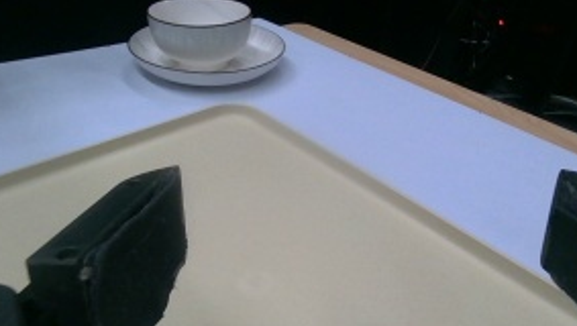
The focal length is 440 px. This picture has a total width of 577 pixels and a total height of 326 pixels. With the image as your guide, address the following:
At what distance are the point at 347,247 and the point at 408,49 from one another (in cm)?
137.0

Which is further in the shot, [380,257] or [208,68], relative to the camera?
[208,68]

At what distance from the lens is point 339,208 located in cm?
33.7

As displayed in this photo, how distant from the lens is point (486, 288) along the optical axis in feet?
0.909

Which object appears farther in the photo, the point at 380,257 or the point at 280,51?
the point at 280,51

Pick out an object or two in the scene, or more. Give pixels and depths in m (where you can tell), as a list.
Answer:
- tray [296,263]: 0.289 m
- bowl [198,25]

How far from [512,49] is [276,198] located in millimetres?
1893

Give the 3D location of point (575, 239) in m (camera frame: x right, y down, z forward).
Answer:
(0.055, 0.015, 0.080)

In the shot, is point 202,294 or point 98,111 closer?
point 202,294

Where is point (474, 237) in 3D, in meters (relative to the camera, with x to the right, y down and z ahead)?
(0.130, 0.052, 0.301)

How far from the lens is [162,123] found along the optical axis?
404 mm

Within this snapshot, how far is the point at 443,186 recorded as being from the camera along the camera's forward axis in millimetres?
371

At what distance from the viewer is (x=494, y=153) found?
422mm

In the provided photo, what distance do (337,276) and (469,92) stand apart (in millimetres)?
401

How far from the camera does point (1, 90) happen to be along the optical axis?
460 mm

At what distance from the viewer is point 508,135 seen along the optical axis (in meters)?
0.455

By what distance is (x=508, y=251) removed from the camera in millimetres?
310

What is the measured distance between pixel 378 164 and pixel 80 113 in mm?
284
